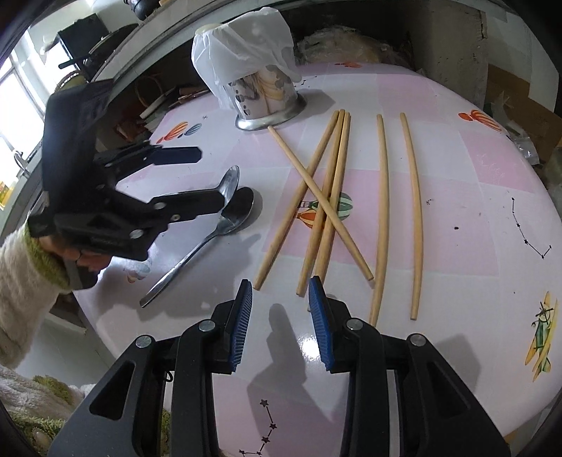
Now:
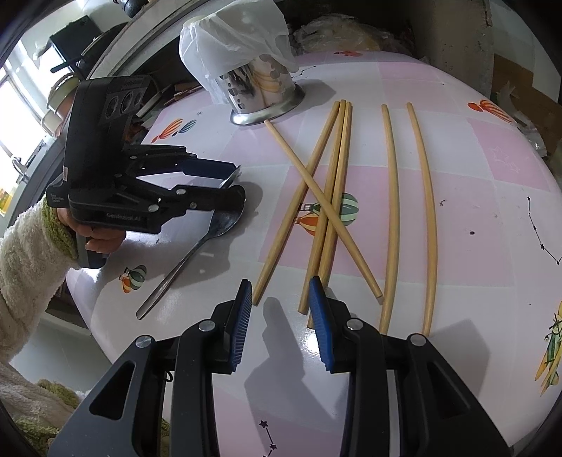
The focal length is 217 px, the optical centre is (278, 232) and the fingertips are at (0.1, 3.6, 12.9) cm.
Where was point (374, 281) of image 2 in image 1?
[367, 268]
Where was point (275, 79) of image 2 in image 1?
[279, 88]
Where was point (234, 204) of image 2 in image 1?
[242, 205]
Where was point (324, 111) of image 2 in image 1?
[324, 119]
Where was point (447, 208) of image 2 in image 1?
[433, 206]
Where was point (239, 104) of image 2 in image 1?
[244, 110]
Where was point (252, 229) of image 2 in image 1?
[255, 225]
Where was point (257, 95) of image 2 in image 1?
[262, 102]
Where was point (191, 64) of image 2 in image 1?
[203, 70]
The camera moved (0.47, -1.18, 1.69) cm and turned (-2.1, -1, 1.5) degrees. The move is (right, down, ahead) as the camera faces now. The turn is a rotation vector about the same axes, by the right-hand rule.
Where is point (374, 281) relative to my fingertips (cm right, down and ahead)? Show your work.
Match in image 1: (367, 268)
Lens distortion: small
With the camera's turn undone = (367, 268) rotated by (2.1, 1, -1.5) degrees = (372, 258)
Parallax in y = 258 - 281 = -23 px
Pixels from centre = 258 - 232 = 26 px
Depth = (focal length × move down - pixels from centre × move ahead) / parallax = (217 × (-1.18) - 26 × 1.69) / (-23) = (-256.06 - 43.94) / (-23) = -300 / (-23) = 13.0 cm
Right of the camera ≈ 6.3 cm
Down from the camera ≈ 3.3 cm
Offset = (right, down, depth) - fingertips = (6.3, 3.3, 13.0) - (0.1, 3.6, 12.9) = (6.2, -0.3, 0.1) cm
Between the fingers? no
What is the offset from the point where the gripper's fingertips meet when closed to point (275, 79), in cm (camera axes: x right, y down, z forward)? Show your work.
Match in image 1: (279, 88)
Lens distortion: too large to triangulate
Estimated depth ≈ 22.2 cm
Right of the camera ≈ -0.4 cm
Down from the camera ≈ -19.2 cm
Offset = (right, down, depth) - fingertips = (-0.4, -19.2, 22.2) - (0.1, 3.6, 12.9) = (-0.5, -22.8, 9.3) cm
Between the fingers? no
